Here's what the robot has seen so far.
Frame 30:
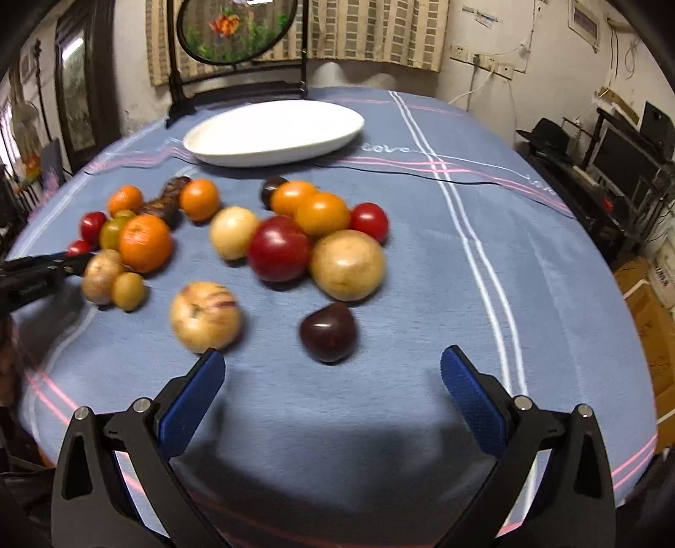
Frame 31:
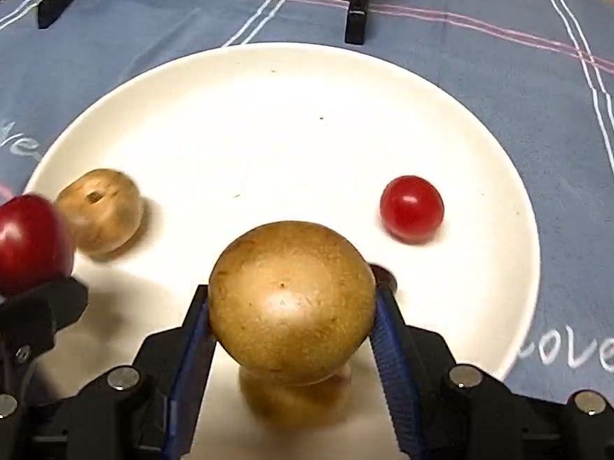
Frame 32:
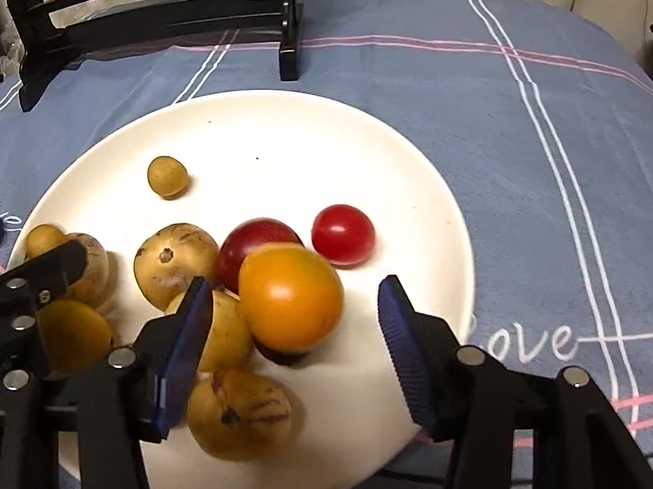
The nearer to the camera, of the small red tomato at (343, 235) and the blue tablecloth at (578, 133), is the small red tomato.
